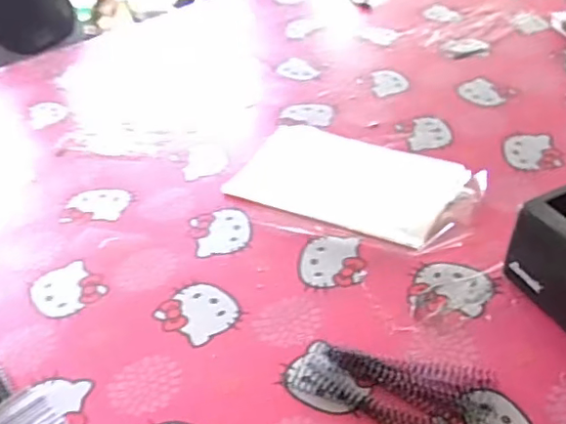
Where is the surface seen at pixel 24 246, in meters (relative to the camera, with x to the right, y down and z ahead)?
(-0.299, 0.046, 0.691)

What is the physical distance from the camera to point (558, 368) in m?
0.487

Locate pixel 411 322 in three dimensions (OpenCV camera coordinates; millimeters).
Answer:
(125, 110, 547)

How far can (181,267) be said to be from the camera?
63.9 cm

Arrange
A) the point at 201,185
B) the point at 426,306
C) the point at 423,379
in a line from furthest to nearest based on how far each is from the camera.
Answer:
the point at 201,185 > the point at 426,306 > the point at 423,379

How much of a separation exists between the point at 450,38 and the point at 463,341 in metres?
0.645

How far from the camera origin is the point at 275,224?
2.250 feet

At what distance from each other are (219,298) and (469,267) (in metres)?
0.265

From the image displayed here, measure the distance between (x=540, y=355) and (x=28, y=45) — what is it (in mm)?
1423

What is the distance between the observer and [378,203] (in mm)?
700

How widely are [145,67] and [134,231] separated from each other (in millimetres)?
446

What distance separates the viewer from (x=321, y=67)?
0.976m

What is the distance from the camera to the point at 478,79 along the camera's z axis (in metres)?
0.906

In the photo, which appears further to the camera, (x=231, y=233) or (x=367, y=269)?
(x=231, y=233)

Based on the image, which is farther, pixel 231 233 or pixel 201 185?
pixel 201 185

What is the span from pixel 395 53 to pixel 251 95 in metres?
0.250

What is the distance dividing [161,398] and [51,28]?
51.15 inches

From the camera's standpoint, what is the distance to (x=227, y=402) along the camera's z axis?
1.631 ft

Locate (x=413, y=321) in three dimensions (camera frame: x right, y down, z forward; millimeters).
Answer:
(128, 109, 547)

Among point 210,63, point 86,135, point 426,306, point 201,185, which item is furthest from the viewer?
point 210,63

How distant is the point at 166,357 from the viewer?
54.4 cm

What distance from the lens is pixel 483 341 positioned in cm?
52.1

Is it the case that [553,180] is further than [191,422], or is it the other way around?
[553,180]
